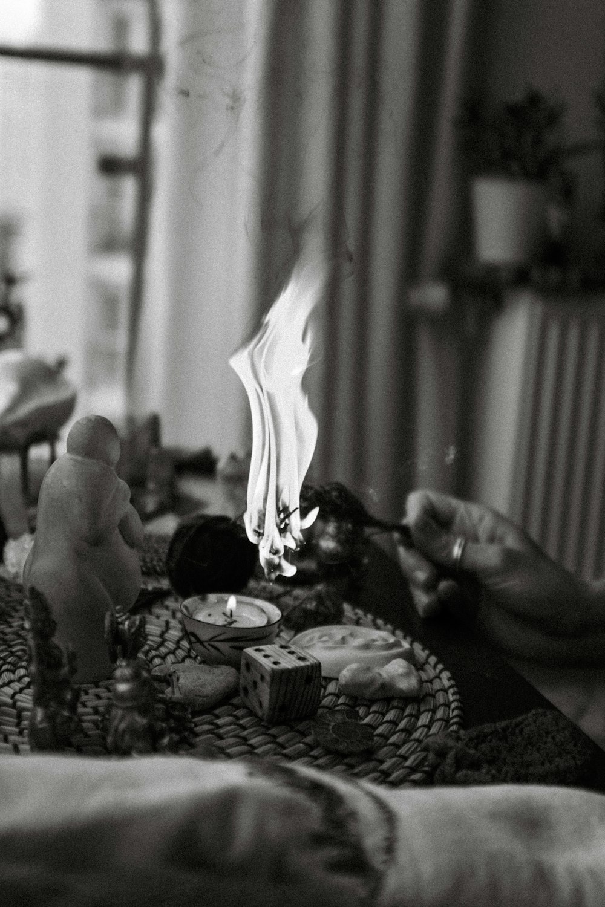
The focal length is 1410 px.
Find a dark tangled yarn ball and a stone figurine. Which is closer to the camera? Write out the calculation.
Dark tangled yarn ball: at (210, 556), depth ~ 111.7 cm
Stone figurine: at (85, 544), depth ~ 92.7 cm
Depths: 92.7 < 111.7
Answer: stone figurine
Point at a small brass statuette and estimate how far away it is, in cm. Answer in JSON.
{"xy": [49, 680], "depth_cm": 81.4}
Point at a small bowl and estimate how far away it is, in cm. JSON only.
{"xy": [223, 636], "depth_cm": 95.9}
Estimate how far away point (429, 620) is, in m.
1.129
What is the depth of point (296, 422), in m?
1.060
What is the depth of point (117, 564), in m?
0.944
